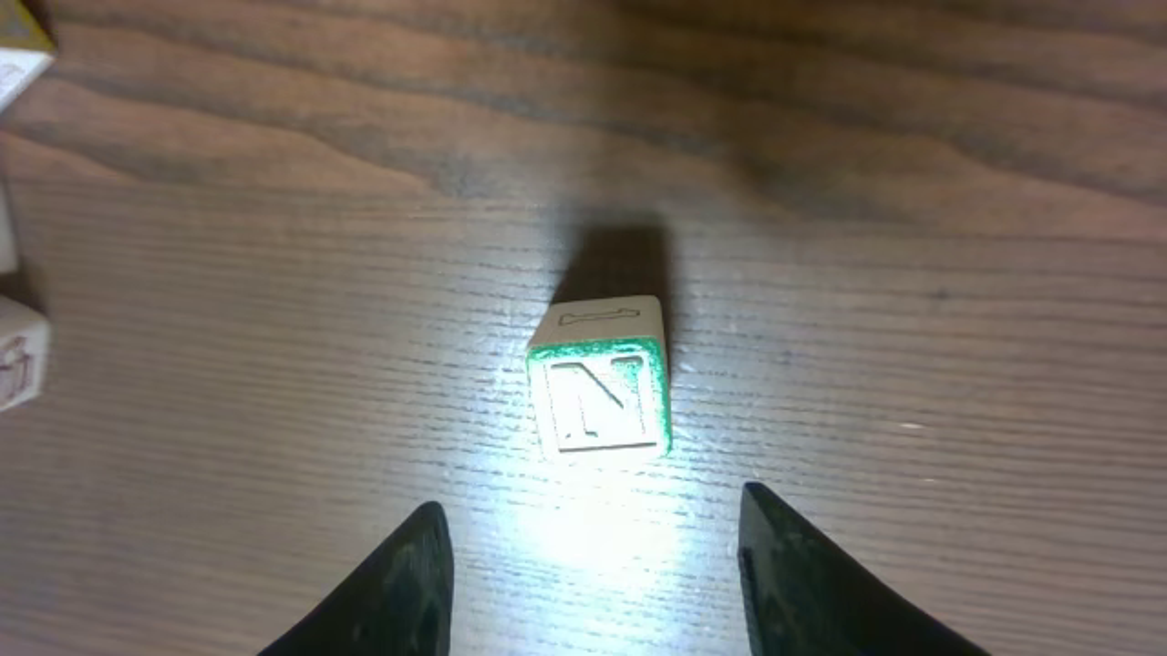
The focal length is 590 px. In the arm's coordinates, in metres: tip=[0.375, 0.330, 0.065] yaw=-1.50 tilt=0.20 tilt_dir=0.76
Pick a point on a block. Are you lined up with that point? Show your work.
Block: at (597, 361)
Where the gripper would land: (600, 434)
Offset right in the image ≈ -0.001 m
Offset up in the image ≈ 0.018 m
Image right, in the arm's axes = (cos(yaw), sin(yaw)) = (cos(-1.50), sin(-1.50)) = (0.071, -0.997)
Image up, in the arm's axes = (-sin(yaw), cos(yaw)) = (0.997, 0.071)
Move = offset right × image right + offset up × image up = -0.001 × (0.071, -0.997) + 0.018 × (0.997, 0.071) = (0.018, 0.002) m
Goal = tip + move = (0.375, 0.330) + (0.018, 0.002) = (0.393, 0.332) m
Length of the move = √(0.018² + 0.002²) = 0.018 m
Lined up (within 0.02 m)? 0.018 < 0.02, so yes
